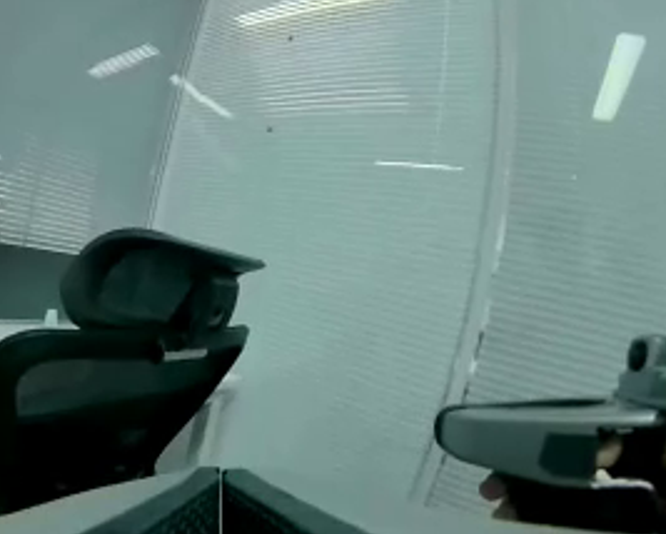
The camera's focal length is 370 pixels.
i need the depth for the chair at [108, 380]
(Unit: inches) Leave out the unit.

18.1

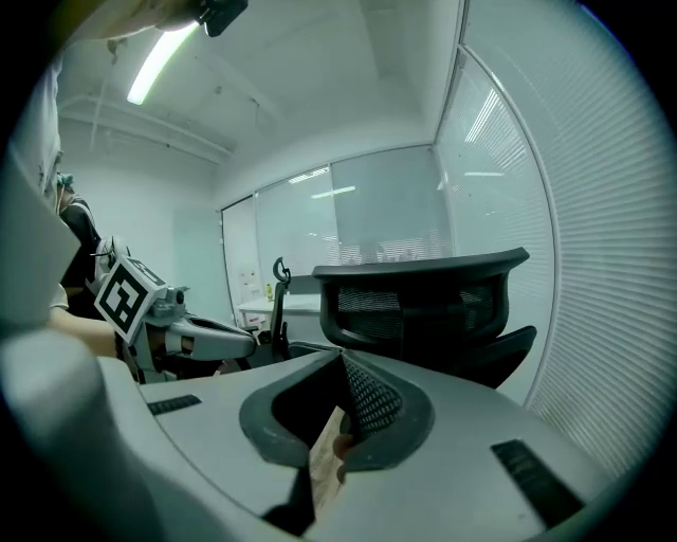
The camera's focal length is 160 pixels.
i need the depth for the surface at [314, 224]
(Unit: inches) Leave out the unit.

75.0

